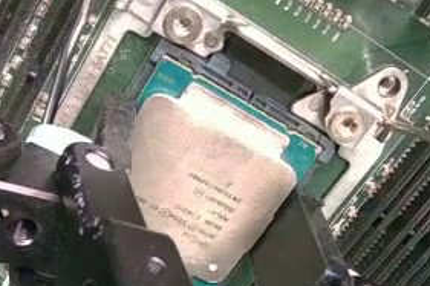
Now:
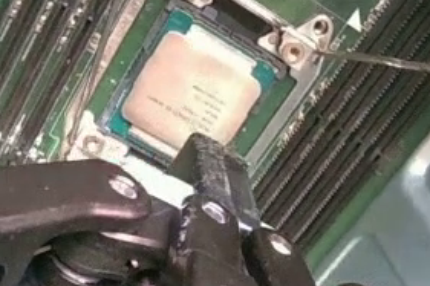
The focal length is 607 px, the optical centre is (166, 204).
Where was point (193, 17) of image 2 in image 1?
[192, 71]
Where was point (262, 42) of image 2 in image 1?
[299, 108]
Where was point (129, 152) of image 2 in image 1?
hidden
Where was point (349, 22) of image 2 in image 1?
out of view
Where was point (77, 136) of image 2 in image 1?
hidden
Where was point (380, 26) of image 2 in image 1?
out of view
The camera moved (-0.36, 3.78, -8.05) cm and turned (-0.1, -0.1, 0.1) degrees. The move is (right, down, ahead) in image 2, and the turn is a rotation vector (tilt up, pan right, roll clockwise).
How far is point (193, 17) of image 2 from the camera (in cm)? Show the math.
Same point in image 1: (192, 71)
Lens distortion: small
Corrected for the turn = (192, 71) rotated by (0.1, 0.1, -0.1) degrees = (193, 70)
Parallax in y = 70 − 17 = 53 px
Pixels from centre = 70 − 204 = -134 px
Depth = (focal length × move down − pixels from centre × move ahead) ÷ parallax = (607 × 3.78 − (-134) × (-8.05)) ÷ 53 = (2294.46 − 1078.7) ÷ 53 = 1215.76 ÷ 53 = 22.9 cm
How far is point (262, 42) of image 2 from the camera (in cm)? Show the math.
Same point in image 1: (299, 108)
Lens distortion: small
Corrected for the turn = (299, 108) rotated by (0.1, 0.1, -0.1) degrees = (300, 107)
Parallax in y = 107 − 42 = 65 px
Pixels from centre = 107 − 204 = -97 px
Depth = (focal length × move down − pixels from centre × move ahead) ÷ parallax = (607 × 3.78 − (-97) × (-8.05)) ÷ 65 = (2294.46 − 780.85) ÷ 65 = 1513.61 ÷ 65 = 23.3 cm
